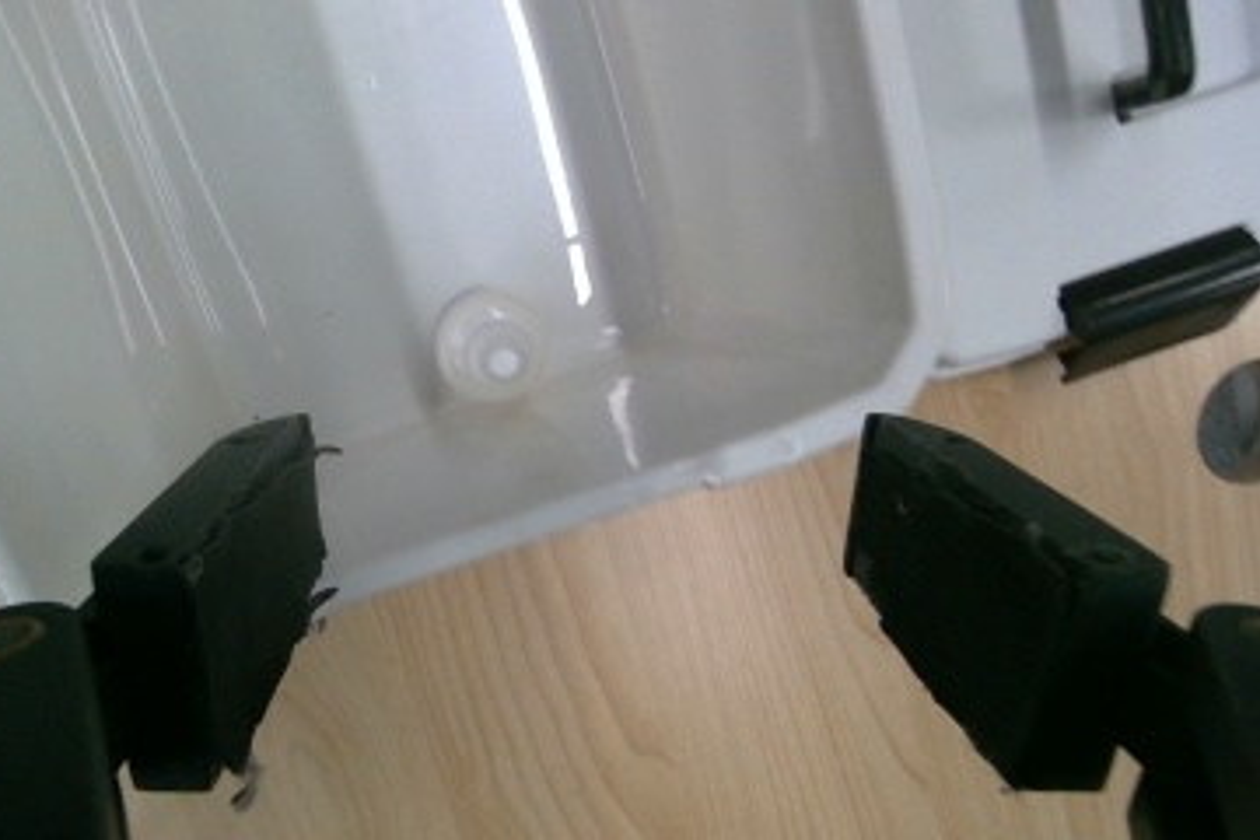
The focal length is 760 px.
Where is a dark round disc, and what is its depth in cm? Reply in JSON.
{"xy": [1237, 421], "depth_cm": 29.0}
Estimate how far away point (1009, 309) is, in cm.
24.4
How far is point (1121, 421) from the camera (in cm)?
28.4
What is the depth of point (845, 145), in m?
0.147
